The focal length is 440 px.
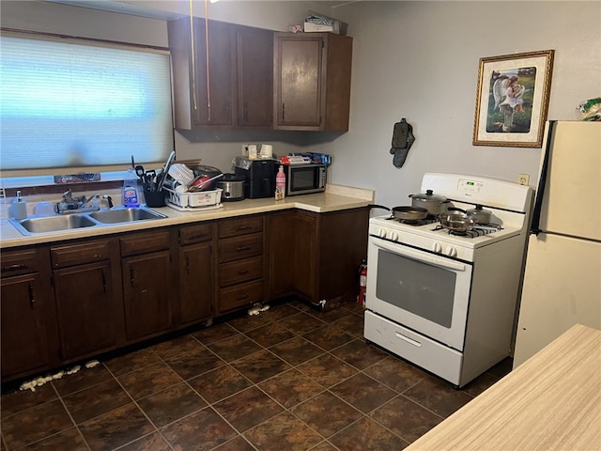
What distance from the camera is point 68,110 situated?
296 cm

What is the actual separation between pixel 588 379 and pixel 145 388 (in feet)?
7.28

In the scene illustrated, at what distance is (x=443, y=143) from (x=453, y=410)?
183 centimetres

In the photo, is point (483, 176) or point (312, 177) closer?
point (483, 176)

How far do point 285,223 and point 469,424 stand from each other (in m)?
2.64

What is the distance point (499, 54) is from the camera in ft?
9.36

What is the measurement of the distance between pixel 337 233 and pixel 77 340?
6.49ft

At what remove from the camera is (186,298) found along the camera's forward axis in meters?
3.10

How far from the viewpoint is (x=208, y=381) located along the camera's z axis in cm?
263

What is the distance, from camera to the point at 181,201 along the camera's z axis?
3.13 metres

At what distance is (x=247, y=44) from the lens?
3.49m

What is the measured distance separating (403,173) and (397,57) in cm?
90

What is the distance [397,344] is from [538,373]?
1.69 metres

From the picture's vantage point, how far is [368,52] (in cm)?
367

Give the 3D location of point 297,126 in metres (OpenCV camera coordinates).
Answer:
(-0.03, -0.85, 3.77)

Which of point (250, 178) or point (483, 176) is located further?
point (250, 178)

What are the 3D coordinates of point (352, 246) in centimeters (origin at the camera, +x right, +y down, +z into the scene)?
(44, 18, 372)

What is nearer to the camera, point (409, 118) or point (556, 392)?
point (556, 392)

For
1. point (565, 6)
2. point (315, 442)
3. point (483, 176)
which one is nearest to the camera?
point (315, 442)

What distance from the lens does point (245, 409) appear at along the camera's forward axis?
239 centimetres

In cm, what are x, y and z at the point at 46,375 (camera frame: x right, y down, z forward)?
(-151, 89, 262)

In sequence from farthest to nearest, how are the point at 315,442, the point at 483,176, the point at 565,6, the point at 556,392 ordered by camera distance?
the point at 483,176
the point at 565,6
the point at 315,442
the point at 556,392

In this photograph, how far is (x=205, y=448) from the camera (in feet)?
6.88
